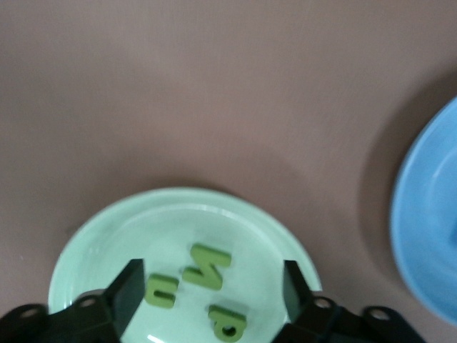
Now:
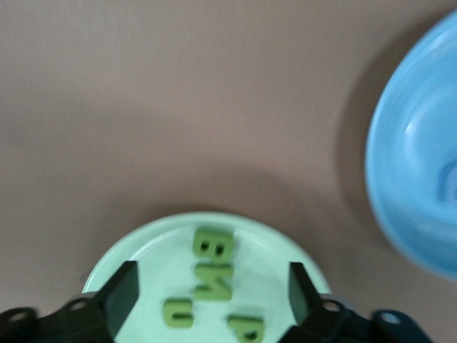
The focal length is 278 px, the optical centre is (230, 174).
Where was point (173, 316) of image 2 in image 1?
[155, 293]
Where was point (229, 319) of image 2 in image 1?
[212, 308]
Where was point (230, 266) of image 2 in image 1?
[226, 255]
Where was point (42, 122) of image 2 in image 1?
[69, 54]
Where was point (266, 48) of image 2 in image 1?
[326, 41]
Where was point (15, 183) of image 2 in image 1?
[23, 111]
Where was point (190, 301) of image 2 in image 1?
[176, 282]
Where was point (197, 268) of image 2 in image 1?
[193, 248]
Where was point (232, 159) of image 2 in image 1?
[259, 146]
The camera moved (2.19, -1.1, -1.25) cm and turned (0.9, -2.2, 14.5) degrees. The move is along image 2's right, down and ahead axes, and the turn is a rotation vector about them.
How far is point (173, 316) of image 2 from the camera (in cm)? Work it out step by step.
Same point in image 1: (155, 293)
Lens distortion: small
Corrected for the turn = (155, 293) rotated by (-0.9, 2.2, -14.5) degrees = (198, 311)
Disparity in x = 198 − 173 = 25 px
Pixels from centre = 198 − 230 = -32 px
Depth = (focal length × move right − pixels from centre × move ahead) ÷ disparity = (278 × 2.19 − (-32) × (-1.25)) ÷ 25 = (608.82 − 40) ÷ 25 = 568.82 ÷ 25 = 22.8 cm
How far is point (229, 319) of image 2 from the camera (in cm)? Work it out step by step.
Same point in image 1: (212, 308)
Lens distortion: small
Corrected for the turn = (212, 308) rotated by (-0.9, 2.2, -14.5) degrees = (257, 312)
Disparity in x = 257 − 229 = 28 px
Pixels from centre = 257 − 230 = 27 px
Depth = (focal length × move right − pixels from centre × move ahead) ÷ disparity = (278 × 2.19 − 27 × (-1.25)) ÷ 28 = (608.82 − (-33.75)) ÷ 28 = 642.57 ÷ 28 = 22.9 cm
